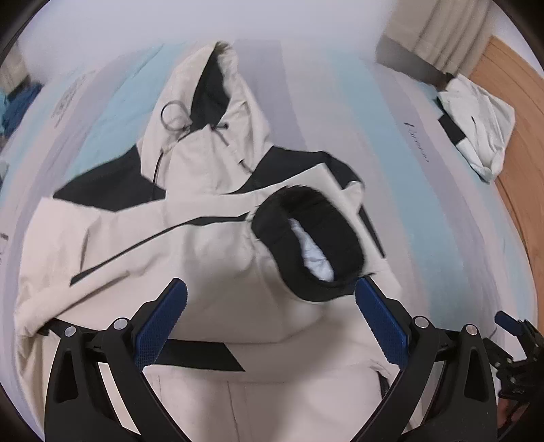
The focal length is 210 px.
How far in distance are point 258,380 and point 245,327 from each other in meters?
0.05

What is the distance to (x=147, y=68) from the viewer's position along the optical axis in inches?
14.35

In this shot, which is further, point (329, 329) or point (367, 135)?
point (367, 135)

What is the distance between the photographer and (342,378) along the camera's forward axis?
14.5 centimetres

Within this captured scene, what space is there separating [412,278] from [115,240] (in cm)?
35.4

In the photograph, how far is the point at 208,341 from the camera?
14.4cm

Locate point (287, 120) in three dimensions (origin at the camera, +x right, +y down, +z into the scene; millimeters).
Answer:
(26, -177, 328)

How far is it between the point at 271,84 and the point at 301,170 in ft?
0.86

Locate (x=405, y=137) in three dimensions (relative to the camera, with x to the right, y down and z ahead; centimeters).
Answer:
(31.3, -20.3, 38.9)

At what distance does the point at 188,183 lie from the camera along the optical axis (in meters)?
0.22

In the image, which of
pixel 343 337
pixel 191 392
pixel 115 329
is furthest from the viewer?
pixel 343 337

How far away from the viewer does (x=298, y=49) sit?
0.47 metres

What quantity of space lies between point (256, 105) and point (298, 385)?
0.34 m

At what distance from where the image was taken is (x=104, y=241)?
172 millimetres

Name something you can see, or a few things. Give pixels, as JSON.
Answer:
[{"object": "wooden floor", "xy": [520, 163]}]

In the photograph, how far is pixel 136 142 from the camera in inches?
9.95

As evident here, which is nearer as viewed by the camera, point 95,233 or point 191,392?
point 191,392

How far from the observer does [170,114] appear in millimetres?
251
